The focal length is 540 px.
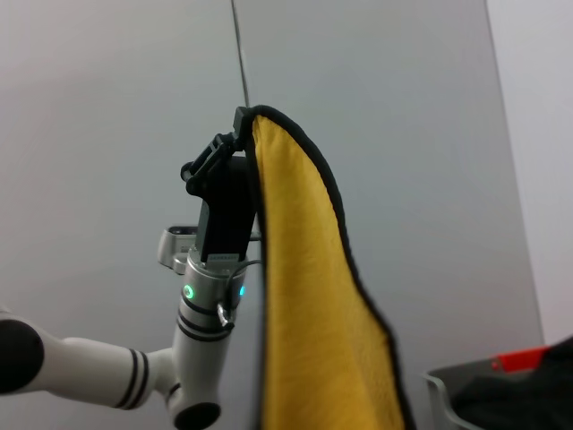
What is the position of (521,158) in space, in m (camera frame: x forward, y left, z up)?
(0.828, -0.347, 0.089)

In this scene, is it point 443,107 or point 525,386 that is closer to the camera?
point 525,386

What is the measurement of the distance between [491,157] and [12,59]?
708mm

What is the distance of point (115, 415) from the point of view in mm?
732

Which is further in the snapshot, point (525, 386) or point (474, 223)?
point (474, 223)

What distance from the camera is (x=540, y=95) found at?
78.0 centimetres

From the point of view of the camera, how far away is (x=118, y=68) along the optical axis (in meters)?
0.776

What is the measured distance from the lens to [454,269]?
2.628 ft

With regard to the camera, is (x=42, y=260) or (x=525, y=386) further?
(x=42, y=260)

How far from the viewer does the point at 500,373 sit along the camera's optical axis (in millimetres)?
684

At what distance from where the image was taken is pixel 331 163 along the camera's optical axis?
79.8cm

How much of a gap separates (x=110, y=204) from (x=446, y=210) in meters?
0.484

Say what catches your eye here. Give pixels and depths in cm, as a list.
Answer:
- storage box (487, 399): 53.5 cm

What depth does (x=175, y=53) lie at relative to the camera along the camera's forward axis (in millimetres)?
790

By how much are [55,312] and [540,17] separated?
0.777 m

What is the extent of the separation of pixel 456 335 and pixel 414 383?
0.305ft

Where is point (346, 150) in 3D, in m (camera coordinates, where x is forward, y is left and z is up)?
(0.803, -0.079, 0.098)

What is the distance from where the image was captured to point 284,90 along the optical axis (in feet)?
2.635
